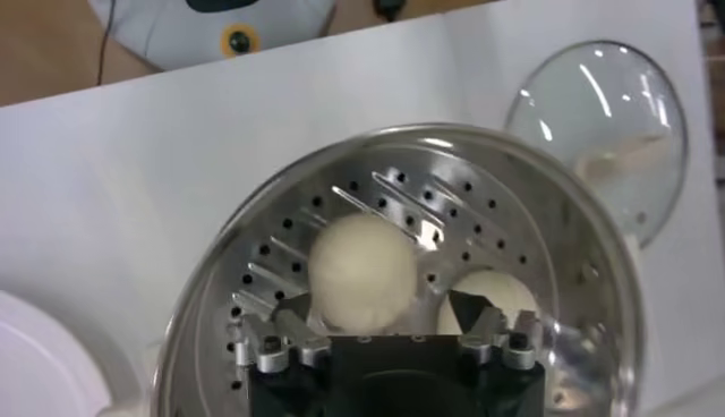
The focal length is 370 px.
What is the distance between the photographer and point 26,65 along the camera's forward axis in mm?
957

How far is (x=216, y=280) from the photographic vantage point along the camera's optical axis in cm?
23.3

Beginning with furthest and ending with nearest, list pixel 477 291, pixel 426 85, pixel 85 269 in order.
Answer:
pixel 426 85 > pixel 85 269 > pixel 477 291

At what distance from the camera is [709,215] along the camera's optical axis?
0.54 m

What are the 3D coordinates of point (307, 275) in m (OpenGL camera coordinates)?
(-0.039, -0.041, -0.252)

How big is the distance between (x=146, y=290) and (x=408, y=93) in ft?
1.13

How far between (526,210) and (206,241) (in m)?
0.30

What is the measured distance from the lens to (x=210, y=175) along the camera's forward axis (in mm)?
376

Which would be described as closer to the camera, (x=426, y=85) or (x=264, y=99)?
(x=264, y=99)

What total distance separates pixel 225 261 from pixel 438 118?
0.971ft

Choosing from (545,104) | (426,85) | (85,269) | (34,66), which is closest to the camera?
(85,269)

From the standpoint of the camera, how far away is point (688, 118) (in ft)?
1.69

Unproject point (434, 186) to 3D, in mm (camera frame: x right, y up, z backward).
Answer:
(51, 21, -274)

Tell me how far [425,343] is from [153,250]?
317 mm

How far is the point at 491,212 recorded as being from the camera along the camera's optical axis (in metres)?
0.29

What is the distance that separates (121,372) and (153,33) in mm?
720

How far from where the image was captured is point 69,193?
0.35m

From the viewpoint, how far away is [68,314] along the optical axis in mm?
357

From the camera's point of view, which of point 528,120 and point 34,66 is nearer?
point 528,120

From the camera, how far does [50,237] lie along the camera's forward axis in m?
0.35

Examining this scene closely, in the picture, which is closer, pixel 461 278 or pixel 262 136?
pixel 461 278

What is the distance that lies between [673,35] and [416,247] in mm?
513

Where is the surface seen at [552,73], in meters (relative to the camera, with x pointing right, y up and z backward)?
(0.232, 0.177, -0.461)
